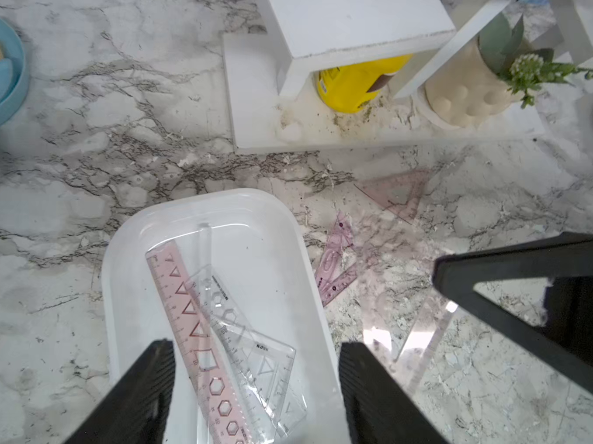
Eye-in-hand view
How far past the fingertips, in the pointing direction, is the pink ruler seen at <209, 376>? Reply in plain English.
The axial distance from the jaws to the pink ruler seen at <209, 376> is 106mm.
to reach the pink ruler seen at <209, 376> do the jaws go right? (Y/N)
N
